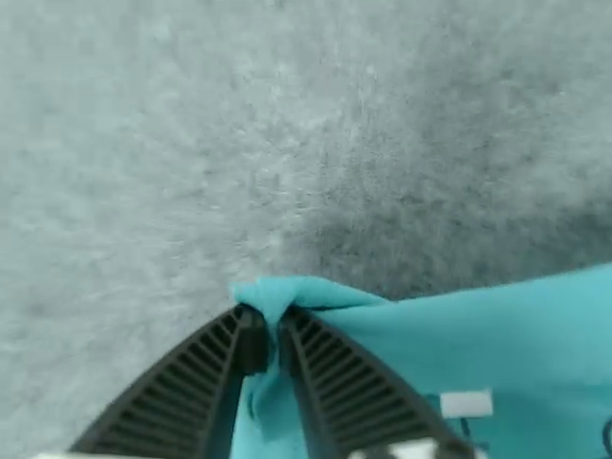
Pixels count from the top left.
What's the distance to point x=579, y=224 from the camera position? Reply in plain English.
Approximately 182 mm.

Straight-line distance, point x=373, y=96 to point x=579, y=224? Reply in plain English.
Looks like 94 mm.

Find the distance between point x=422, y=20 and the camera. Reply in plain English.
Maybe 208 mm.

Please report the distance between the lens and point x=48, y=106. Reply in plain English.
The depth is 213 mm.

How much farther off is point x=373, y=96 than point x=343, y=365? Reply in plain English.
Just about 99 mm.

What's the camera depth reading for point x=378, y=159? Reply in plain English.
194 mm, roughly.

